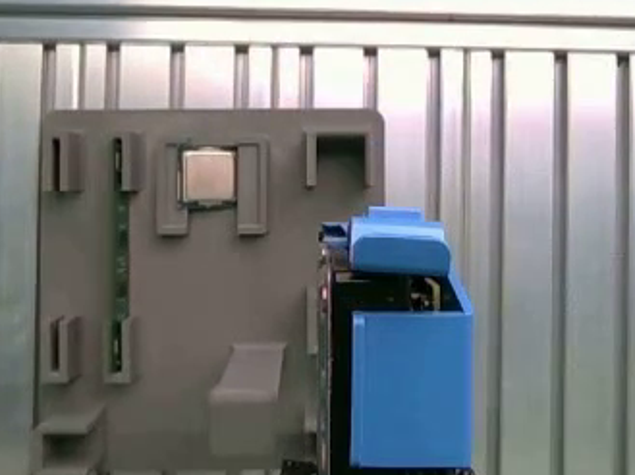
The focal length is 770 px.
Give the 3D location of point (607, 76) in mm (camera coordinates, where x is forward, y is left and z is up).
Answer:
(468, -182, 101)

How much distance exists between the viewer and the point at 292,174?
0.46 m

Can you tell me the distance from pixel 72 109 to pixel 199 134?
0.08 metres

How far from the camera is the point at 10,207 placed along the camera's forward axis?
0.47 metres

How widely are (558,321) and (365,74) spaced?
0.20 m

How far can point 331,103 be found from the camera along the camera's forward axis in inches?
18.36

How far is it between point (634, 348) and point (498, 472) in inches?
4.47

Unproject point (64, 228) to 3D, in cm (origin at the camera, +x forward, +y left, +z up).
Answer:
(46.2, 15.2, 0.6)

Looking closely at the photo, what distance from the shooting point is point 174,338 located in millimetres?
466

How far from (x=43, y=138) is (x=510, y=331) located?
0.992ft

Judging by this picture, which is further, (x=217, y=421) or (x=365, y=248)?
(x=217, y=421)

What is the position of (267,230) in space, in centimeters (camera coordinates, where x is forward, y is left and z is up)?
(46.2, 3.0, 0.5)

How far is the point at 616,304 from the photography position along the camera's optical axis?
476 millimetres

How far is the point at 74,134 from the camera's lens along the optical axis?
1.462ft

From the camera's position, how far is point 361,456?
0.12 metres

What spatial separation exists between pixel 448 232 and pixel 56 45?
0.27 meters

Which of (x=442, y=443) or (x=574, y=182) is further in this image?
(x=574, y=182)

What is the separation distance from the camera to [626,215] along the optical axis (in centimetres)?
47.3

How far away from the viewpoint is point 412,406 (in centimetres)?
12.5

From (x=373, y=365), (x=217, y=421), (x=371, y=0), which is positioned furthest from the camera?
(x=371, y=0)

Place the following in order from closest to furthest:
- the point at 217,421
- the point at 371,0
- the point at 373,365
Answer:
1. the point at 373,365
2. the point at 217,421
3. the point at 371,0

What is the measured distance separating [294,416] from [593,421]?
0.608 feet

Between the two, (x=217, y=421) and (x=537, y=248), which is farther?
(x=537, y=248)
